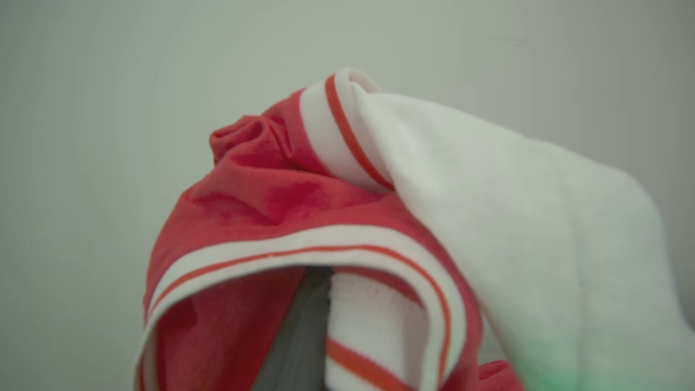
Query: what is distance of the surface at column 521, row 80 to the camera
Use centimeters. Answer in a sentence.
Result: Measured from the camera, the surface at column 521, row 80 is 46.9 cm away.
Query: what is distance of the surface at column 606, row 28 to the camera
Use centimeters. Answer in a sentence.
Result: Measured from the camera, the surface at column 606, row 28 is 44.8 cm away.
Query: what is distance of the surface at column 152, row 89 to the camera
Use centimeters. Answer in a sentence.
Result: Measured from the camera, the surface at column 152, row 89 is 45.2 cm away.
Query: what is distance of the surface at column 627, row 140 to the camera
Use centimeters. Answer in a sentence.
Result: Measured from the camera, the surface at column 627, row 140 is 50.2 cm away.
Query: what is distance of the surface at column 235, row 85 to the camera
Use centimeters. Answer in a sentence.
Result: Measured from the camera, the surface at column 235, row 85 is 45.7 cm away.
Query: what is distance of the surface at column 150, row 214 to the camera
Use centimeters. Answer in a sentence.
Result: Measured from the camera, the surface at column 150, row 214 is 50.4 cm away.
